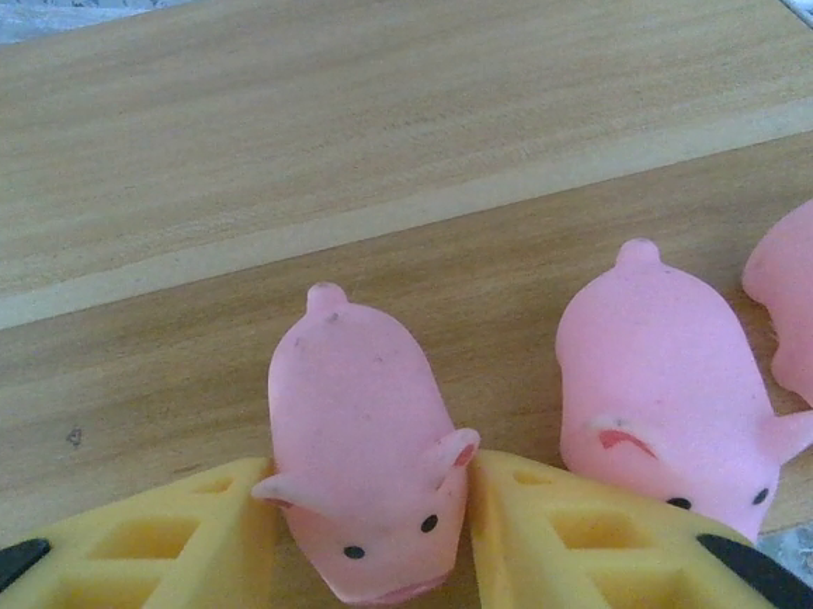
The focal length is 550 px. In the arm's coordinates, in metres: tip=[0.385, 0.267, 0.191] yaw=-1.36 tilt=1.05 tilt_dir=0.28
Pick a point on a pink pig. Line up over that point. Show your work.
Pink pig: at (361, 455)
Where the gripper would land: (371, 480)
Error right in the picture ~ 0.001 m
Error up in the picture ~ -0.002 m
Picture right, in the arm's axes = (cos(yaw), sin(yaw)) = (cos(-1.36), sin(-1.36)) = (0.209, -0.978)
Picture up, in the arm's axes = (-sin(yaw), cos(yaw)) = (0.978, 0.209)
Move = error right * picture right + error up * picture up = 0.001 * (0.209, -0.978) + (-0.002) * (0.978, 0.209) = (-0.002, -0.001) m
New position = tip + move = (0.385, 0.267) + (-0.002, -0.001) = (0.383, 0.266) m
Length of the move = sqrt((-0.002)**2 + (-0.001)**2) = 0.002 m
Lined up to begin with (within 0.02 m)? 0.002 < 0.02, so yes
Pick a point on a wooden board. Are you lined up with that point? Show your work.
Wooden board: at (266, 146)
Where the gripper would land: (371, 480)
Error right in the picture ~ -0.028 m
Error up in the picture ~ 0.090 m
Picture right, in the arm's axes = (cos(yaw), sin(yaw)) = (cos(-1.36), sin(-1.36)) = (0.209, -0.978)
Picture up, in the arm's axes = (-sin(yaw), cos(yaw)) = (0.978, 0.209)
Move = error right * picture right + error up * picture up = -0.028 * (0.209, -0.978) + 0.090 * (0.978, 0.209) = (0.082, 0.046) m
New position = tip + move = (0.385, 0.267) + (0.082, 0.046) = (0.467, 0.313) m
Length of the move = sqrt(0.082**2 + 0.046**2) = 0.094 m
Lined up (within 0.02 m)? 0.094 >= 0.02, so no
